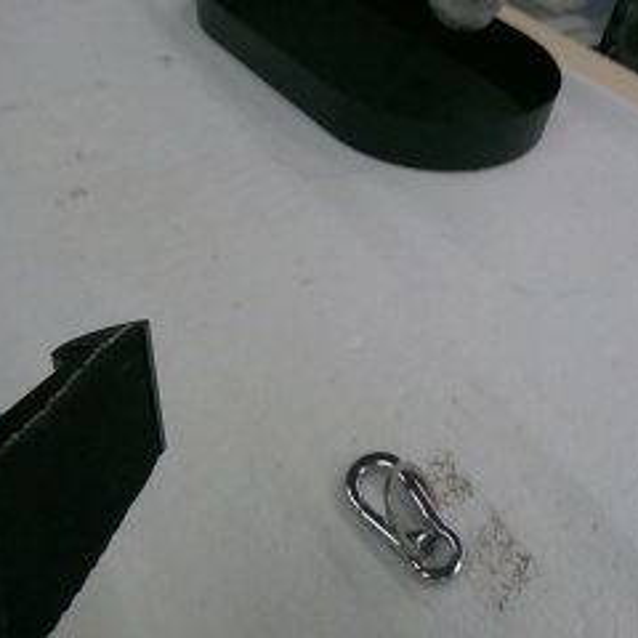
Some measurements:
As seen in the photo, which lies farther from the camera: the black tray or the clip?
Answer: The black tray
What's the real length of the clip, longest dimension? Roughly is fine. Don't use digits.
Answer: Two inches
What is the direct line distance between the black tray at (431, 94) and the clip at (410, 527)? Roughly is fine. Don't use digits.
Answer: Eleven inches
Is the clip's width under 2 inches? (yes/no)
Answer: Yes
